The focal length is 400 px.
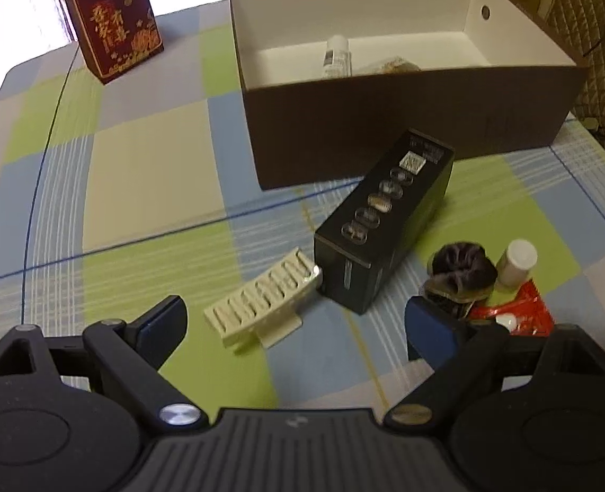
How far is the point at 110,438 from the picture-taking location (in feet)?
0.18

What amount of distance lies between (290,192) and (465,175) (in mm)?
178

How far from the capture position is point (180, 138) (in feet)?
1.34

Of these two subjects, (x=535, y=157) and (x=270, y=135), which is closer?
(x=270, y=135)

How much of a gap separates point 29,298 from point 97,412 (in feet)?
1.11

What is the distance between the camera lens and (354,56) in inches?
18.47

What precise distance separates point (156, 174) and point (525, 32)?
45.4cm

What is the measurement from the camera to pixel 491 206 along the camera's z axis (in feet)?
1.16

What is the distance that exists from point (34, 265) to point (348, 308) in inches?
12.00

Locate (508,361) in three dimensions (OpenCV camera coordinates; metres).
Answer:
(0.050, 0.029, 0.085)

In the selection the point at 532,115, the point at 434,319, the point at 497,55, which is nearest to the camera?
the point at 434,319

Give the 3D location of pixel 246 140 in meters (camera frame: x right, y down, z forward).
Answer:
(-0.059, -0.111, 0.403)

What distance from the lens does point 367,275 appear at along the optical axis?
251mm

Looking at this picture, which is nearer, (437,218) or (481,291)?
(481,291)

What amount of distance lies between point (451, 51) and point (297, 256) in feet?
1.29

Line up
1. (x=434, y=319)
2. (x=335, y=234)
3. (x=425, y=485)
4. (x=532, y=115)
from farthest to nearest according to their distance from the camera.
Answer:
(x=532, y=115) > (x=335, y=234) > (x=434, y=319) > (x=425, y=485)

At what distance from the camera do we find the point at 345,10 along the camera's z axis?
45.0 cm

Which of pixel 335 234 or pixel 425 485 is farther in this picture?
pixel 335 234

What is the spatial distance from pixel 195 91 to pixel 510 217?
0.39 meters

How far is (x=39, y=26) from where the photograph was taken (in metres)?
1.05

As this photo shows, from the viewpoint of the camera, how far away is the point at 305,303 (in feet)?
1.03

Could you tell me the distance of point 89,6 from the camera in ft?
1.18

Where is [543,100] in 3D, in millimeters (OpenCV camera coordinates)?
(239, -137, 317)
